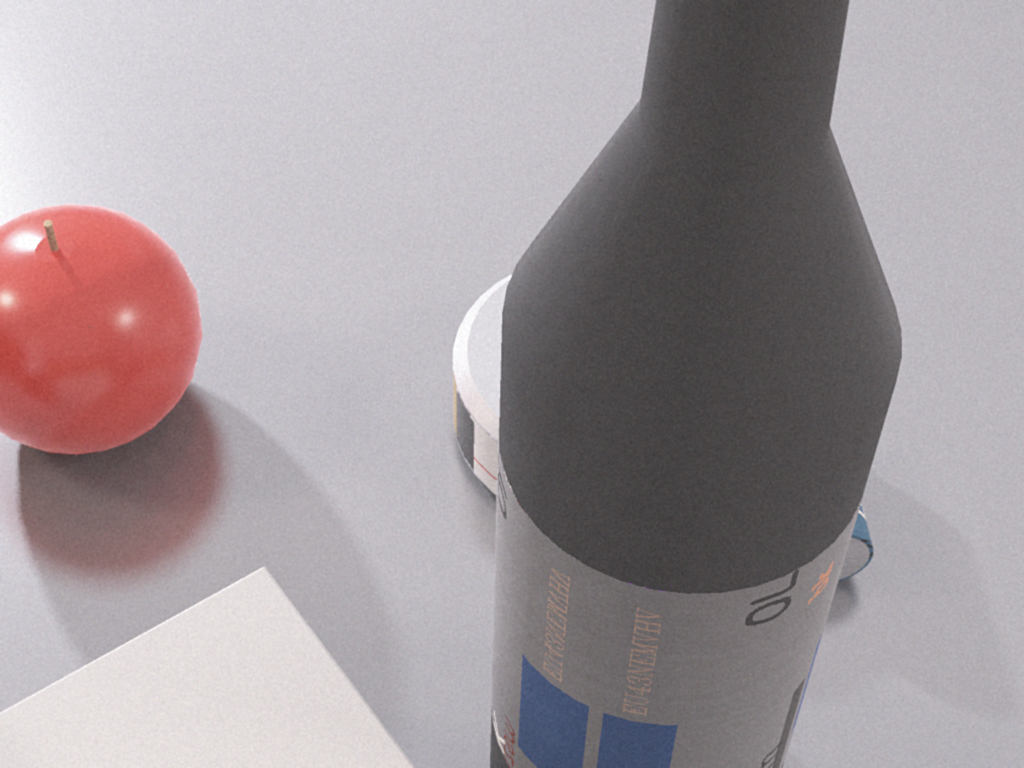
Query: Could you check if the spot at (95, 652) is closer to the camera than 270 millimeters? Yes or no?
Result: no
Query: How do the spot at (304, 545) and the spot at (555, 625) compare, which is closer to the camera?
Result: spot at (555, 625)
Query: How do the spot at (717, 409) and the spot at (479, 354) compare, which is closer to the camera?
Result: spot at (717, 409)
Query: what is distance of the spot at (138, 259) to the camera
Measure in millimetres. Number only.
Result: 515
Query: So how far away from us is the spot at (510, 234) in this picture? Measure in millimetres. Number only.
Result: 613
